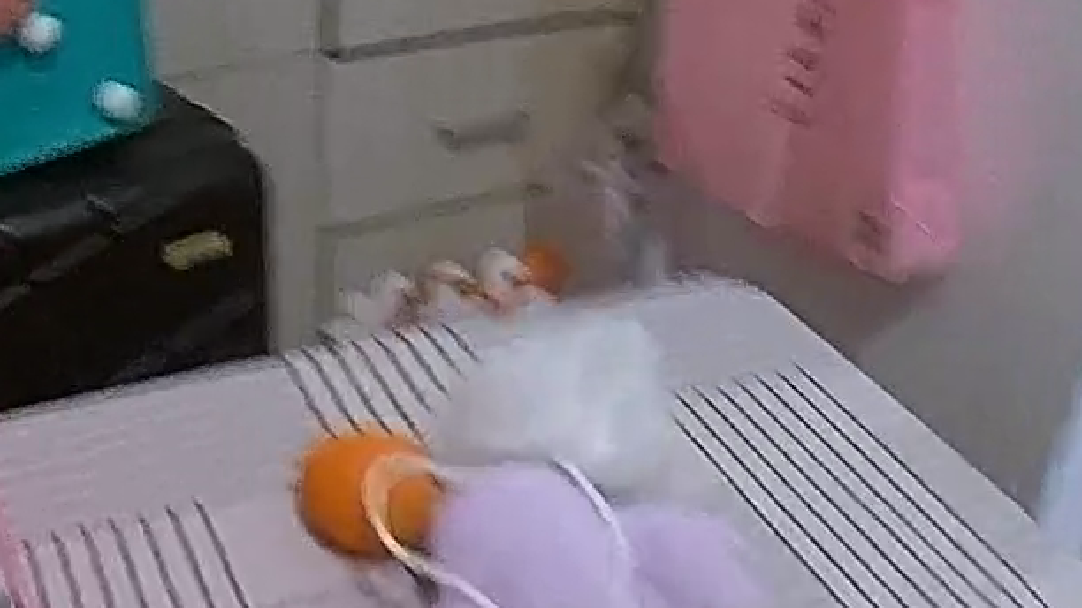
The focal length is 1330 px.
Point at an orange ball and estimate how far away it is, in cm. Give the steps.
Pixel: (345, 481)
Edges: (371, 430), (371, 561)
Size in pixels = 561 - 430 = 131 px
Real size: about 4.1 cm
Depth = focal length * real size / size in pixels = 1330 * 4.1 / 131 = 41.6 cm
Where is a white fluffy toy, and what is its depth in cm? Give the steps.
Pixel: (564, 389)
Edges: (460, 372), (675, 409)
Size in pixels = sqrt((675 - 460)^2 + (409 - 372)^2) = 218 px
Real size: about 7.1 cm
Depth = focal length * real size / size in pixels = 1330 * 7.1 / 218 = 43.3 cm
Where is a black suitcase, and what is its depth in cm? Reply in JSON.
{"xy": [105, 248], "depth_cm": 87.7}
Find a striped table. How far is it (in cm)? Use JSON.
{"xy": [812, 478], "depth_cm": 49.8}
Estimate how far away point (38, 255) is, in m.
0.846
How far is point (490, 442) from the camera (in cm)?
41.6
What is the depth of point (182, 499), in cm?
43.5
